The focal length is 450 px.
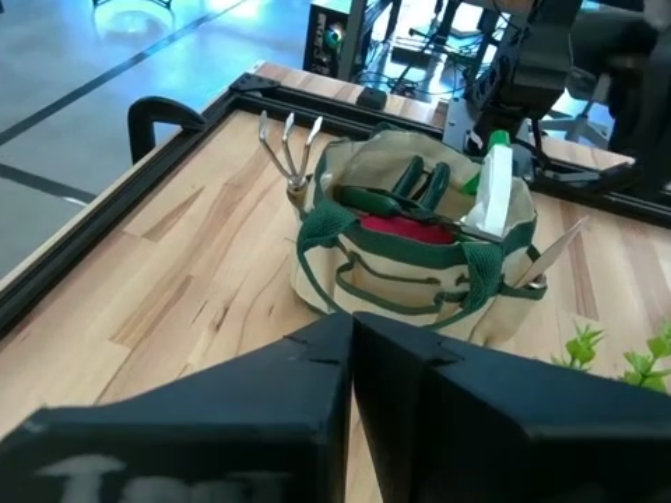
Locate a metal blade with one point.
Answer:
[552, 252]

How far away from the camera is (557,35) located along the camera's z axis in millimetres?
519

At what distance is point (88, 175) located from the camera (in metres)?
1.823

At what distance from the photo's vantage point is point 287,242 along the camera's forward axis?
1.550ft

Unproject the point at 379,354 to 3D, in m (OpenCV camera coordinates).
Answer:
(0.008, 0.019, 0.084)

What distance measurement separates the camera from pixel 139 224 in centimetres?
45.4

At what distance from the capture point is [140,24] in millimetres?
3100

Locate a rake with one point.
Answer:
[287,140]

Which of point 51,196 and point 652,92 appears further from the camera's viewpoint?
point 51,196

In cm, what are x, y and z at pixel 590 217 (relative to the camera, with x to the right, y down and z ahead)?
(32.9, -4.4, 60.2)

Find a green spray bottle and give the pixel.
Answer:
(496, 189)

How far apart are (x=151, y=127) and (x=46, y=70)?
247.0 centimetres

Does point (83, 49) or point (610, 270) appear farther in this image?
point (83, 49)

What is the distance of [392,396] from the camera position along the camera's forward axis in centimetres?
6.9

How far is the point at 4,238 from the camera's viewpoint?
1500 mm

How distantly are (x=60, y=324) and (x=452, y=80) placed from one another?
8.777ft

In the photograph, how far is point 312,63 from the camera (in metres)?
2.393

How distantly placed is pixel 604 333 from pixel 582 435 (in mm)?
488

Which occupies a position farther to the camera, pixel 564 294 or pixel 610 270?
pixel 610 270

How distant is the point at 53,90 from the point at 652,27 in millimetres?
2696
